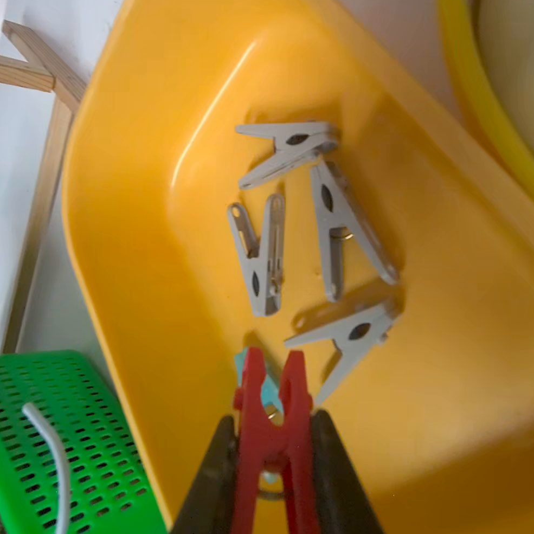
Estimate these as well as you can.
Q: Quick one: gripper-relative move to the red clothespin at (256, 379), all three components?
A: Left 4 millimetres, up 9 millimetres, forward 7 millimetres
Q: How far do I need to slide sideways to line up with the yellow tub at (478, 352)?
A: Right 74 millimetres
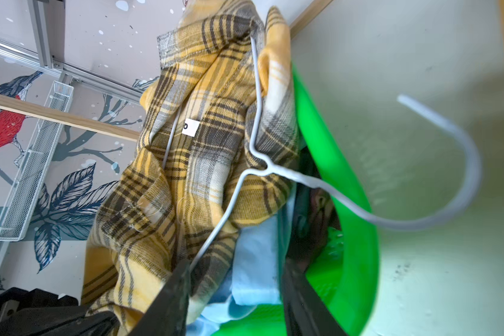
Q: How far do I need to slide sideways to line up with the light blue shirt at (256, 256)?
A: Right 16 millimetres
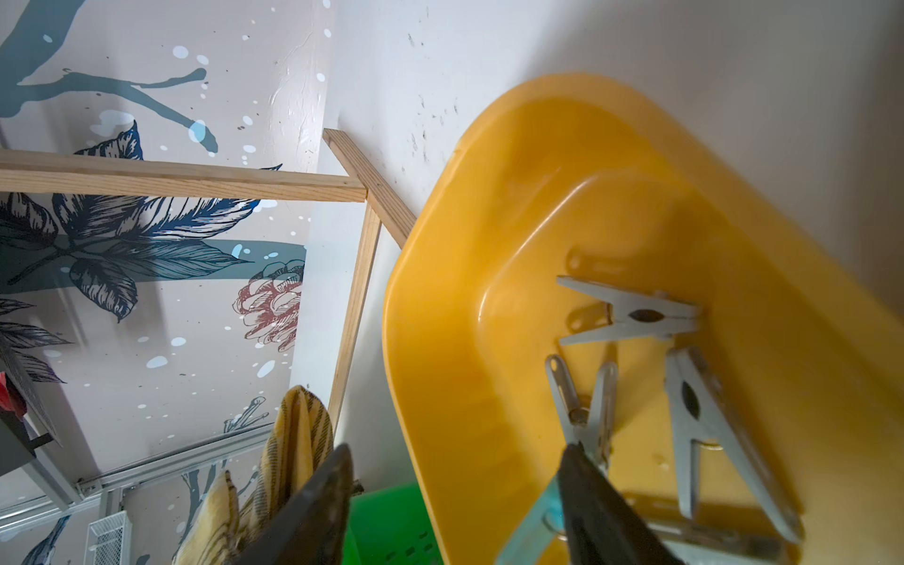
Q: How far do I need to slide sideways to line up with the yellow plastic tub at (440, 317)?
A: Left 9 millimetres
